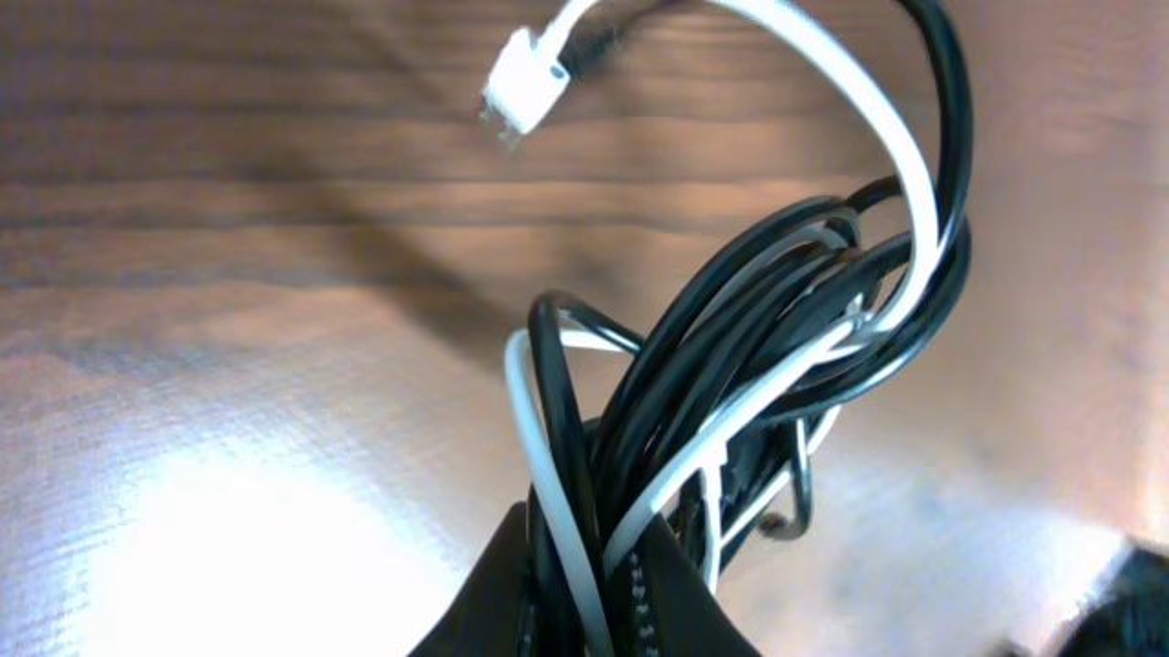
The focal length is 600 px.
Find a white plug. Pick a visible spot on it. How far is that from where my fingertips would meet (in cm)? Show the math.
Where the fingertips would meet: at (583, 539), depth ≈ 9.5 cm
White plug: at (530, 81), depth ≈ 19.2 cm
Ahead = object depth − fingertip depth = 19.2 − 9.5 = 9.7 cm
Right of the fingertips ≈ -1.8 cm
Down from the fingertips ≈ -11.4 cm
Total distance = √(ahead² + right² + down²) = √(9.7² + (-1.8)² + (-11.4)²) = 15.1 cm
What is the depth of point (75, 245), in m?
0.133
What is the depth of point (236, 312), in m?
0.152
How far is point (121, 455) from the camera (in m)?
0.141
